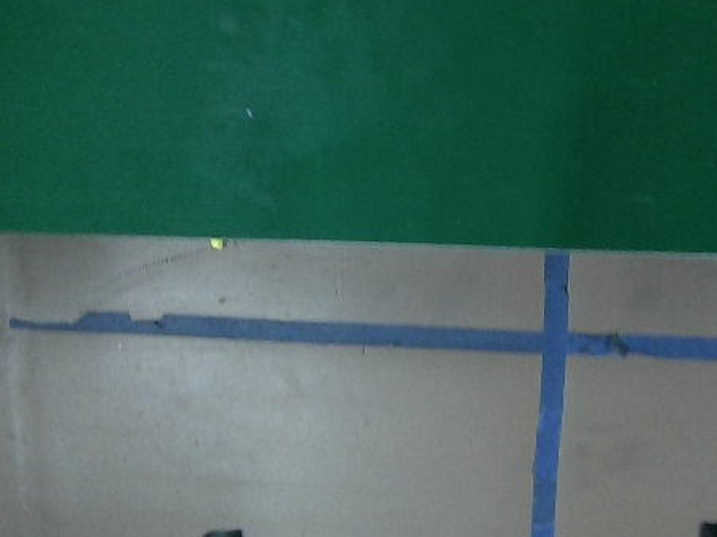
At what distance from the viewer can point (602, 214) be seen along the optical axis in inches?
9.14

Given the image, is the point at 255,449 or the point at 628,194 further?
the point at 255,449

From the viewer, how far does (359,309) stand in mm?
328

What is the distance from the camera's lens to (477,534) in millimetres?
338

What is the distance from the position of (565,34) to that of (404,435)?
190 millimetres

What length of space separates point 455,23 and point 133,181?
0.12 metres

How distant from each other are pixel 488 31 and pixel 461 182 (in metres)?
0.05

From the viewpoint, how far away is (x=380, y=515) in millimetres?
345

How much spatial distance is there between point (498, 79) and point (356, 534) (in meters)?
0.22

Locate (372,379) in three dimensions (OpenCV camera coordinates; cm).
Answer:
(0.6, 5.0, 33.3)

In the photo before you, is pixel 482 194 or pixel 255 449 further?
pixel 255 449

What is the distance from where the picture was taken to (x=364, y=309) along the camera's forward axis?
0.33 m

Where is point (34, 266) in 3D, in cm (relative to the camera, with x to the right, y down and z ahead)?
(-14.9, -0.1, 35.3)

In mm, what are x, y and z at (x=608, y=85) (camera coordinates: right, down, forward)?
(78, -57, 226)

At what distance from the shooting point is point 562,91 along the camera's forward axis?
229mm

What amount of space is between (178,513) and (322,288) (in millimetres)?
136

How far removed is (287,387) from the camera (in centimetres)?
34.2

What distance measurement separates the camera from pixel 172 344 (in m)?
0.35

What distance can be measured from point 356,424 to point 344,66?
0.553 feet

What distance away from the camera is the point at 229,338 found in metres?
0.34
